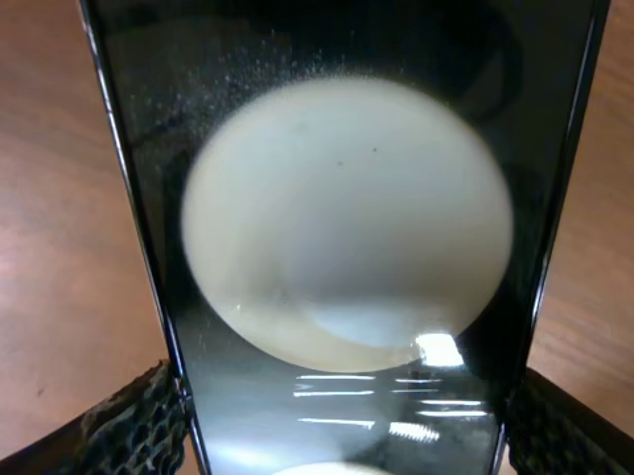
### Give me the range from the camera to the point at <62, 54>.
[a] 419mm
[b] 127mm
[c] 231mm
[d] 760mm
c

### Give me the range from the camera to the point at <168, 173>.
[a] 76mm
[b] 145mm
a

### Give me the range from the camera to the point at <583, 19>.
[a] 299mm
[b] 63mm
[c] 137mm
b

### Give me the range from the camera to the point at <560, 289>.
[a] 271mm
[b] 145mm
a

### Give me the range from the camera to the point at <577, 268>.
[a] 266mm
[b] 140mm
a

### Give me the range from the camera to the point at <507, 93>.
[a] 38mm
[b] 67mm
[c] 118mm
b

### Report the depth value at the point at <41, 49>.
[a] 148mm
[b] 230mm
b

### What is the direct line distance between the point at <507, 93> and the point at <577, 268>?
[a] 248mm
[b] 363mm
a

